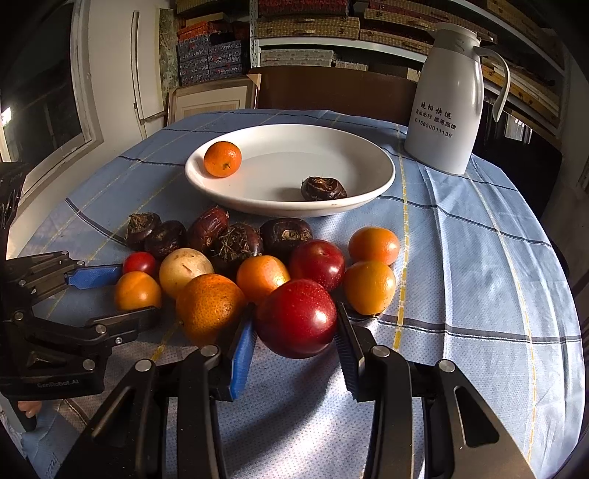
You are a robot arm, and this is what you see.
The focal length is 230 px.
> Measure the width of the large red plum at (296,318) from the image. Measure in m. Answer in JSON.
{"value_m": 0.039}
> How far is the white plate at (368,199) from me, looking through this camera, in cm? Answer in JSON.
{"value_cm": 18.8}
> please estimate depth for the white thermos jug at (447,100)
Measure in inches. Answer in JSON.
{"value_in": 9.7}
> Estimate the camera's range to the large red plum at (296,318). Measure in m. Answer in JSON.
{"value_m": 0.096}
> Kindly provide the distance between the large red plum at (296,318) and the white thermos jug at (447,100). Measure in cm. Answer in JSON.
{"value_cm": 40.3}
